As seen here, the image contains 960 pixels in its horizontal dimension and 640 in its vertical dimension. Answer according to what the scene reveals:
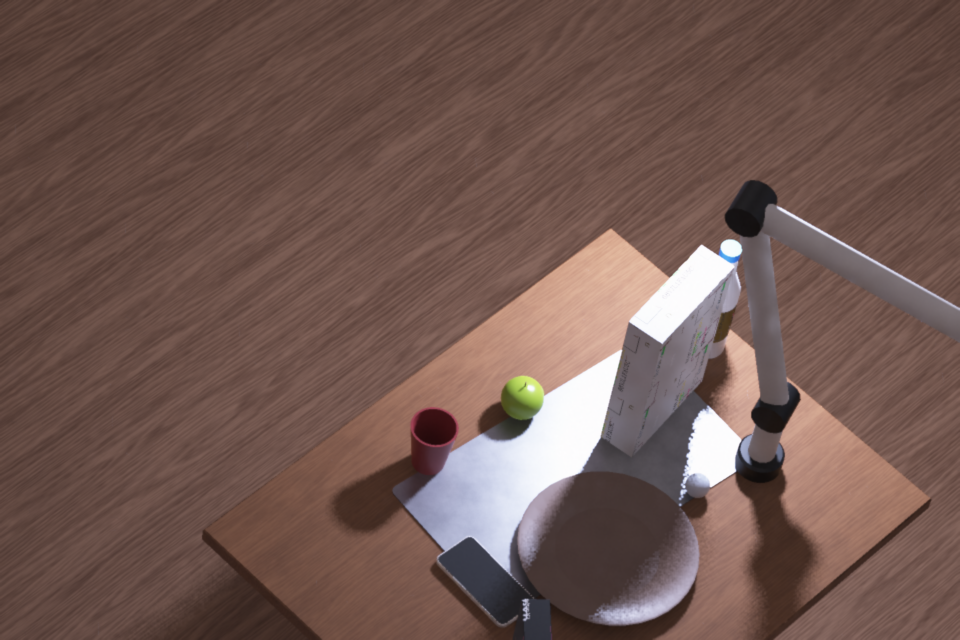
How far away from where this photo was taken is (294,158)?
646.4 centimetres

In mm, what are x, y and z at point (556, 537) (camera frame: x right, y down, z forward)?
(109, 310, 5318)

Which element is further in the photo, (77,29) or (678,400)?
(77,29)

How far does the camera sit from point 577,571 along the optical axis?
5.287 meters

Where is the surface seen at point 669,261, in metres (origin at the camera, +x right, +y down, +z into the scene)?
(0.327, -0.101, 6.426)

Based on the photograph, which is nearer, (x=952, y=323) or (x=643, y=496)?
(x=952, y=323)

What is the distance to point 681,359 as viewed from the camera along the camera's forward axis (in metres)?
5.341

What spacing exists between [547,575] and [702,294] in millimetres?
453

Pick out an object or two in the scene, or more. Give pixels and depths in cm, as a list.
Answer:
- plate (608,548): 531.7 cm
- box (666,350): 524.0 cm

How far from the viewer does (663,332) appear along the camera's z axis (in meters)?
5.209

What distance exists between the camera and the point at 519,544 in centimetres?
528.8

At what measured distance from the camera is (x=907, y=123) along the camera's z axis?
21.914 feet

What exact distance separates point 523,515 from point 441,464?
14.0cm

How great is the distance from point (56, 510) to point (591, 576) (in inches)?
42.73

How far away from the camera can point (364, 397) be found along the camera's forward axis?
6178 millimetres

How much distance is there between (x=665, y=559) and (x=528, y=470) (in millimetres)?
242

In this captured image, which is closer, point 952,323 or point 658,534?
point 952,323

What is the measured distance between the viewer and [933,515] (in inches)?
242.96
